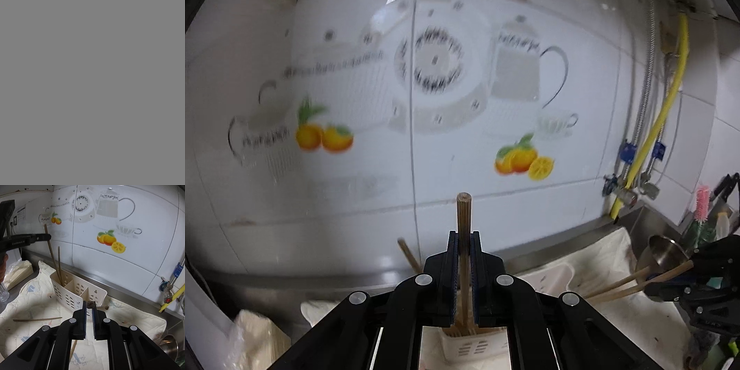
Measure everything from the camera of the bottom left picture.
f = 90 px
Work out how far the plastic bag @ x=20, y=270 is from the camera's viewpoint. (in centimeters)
Around 40.4 cm.
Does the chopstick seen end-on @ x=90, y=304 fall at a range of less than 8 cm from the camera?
no
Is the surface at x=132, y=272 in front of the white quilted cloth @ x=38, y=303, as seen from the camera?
yes
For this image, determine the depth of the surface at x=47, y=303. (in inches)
Its depth is about 13.5 in.
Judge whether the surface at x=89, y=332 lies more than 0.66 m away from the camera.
no
